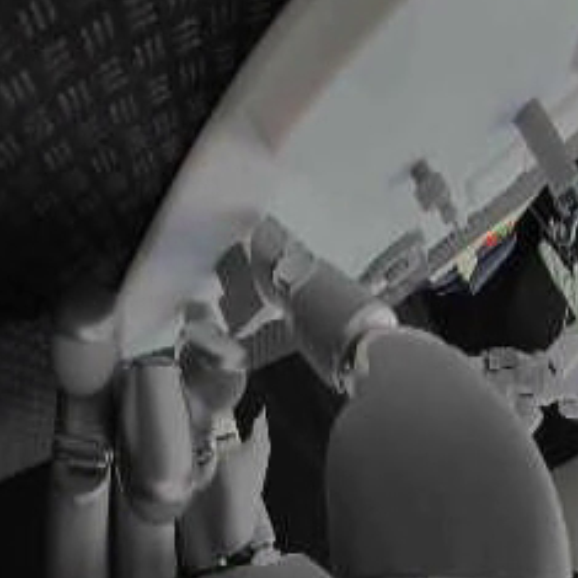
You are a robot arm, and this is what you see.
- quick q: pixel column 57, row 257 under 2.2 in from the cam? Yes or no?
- No.
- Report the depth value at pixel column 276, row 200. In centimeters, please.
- 11.5 cm.
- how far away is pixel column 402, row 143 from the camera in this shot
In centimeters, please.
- 10.3 cm.
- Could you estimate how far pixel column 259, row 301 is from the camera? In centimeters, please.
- 11.6 cm.
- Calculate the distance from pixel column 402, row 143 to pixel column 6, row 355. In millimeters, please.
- 146 mm.
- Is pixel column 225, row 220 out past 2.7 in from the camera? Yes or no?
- Yes.
